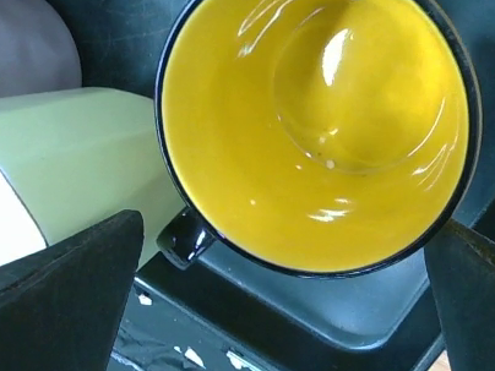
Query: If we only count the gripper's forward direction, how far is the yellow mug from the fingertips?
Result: 46 mm.
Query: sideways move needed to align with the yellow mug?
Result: Right by 13 mm.
